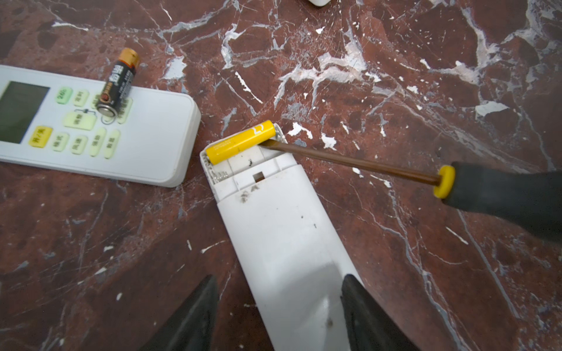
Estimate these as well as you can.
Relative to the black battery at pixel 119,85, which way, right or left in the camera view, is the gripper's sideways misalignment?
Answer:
Right
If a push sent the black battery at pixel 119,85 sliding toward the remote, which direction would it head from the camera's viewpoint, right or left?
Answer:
Right
